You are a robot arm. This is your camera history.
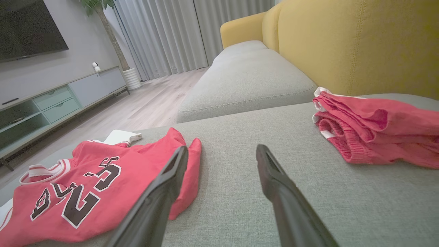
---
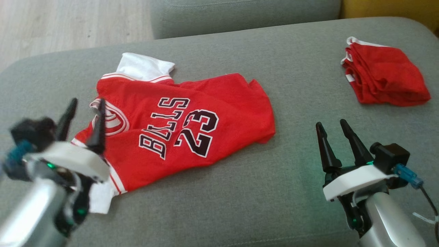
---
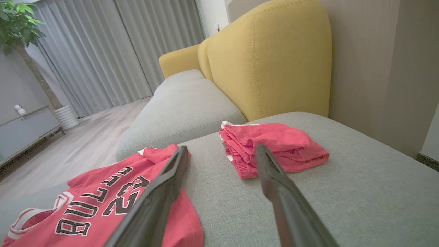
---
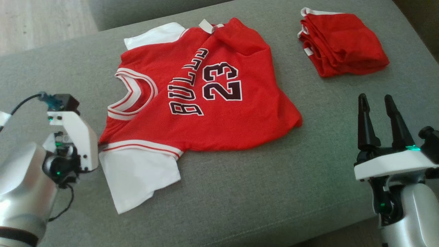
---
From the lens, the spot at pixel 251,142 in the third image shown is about 27.5 centimetres away.
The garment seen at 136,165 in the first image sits 25.8 centimetres from the camera.
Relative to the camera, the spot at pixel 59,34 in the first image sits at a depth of 216.3 centimetres.
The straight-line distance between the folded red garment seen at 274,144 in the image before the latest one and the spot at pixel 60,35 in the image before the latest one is 432.8 centimetres.
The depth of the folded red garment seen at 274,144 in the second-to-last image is 26.7 centimetres.
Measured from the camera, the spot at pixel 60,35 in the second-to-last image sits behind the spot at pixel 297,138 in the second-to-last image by 257.3 centimetres.
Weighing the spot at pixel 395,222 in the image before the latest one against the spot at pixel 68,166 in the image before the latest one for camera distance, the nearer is the spot at pixel 395,222 in the image before the latest one.
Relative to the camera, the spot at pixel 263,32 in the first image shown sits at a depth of 223.6 centimetres.
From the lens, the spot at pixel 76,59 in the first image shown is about 245.1 centimetres away.
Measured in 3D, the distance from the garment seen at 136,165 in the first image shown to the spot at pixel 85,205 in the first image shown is 8.3 centimetres.
